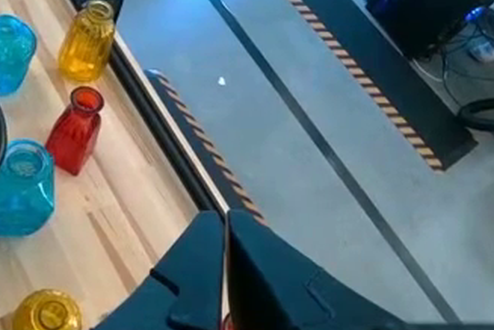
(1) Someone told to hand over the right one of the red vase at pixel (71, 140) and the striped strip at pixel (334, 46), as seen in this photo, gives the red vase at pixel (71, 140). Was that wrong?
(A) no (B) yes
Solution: B
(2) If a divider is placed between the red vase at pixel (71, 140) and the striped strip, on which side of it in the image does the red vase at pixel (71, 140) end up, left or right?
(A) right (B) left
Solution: B
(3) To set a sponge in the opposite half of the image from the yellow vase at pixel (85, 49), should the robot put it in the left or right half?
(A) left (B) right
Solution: B
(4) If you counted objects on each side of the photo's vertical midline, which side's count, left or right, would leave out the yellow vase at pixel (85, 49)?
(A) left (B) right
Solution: B
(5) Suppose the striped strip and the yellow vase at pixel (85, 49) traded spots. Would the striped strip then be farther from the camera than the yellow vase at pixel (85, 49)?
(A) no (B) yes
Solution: A
